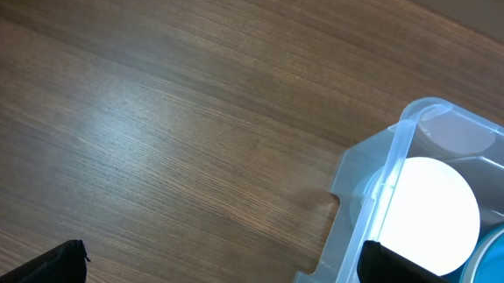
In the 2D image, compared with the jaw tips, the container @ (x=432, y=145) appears higher.
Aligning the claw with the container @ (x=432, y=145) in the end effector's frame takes 21.4 centimetres right and 4.7 centimetres down.
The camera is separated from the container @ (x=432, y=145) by 28.9 centimetres.
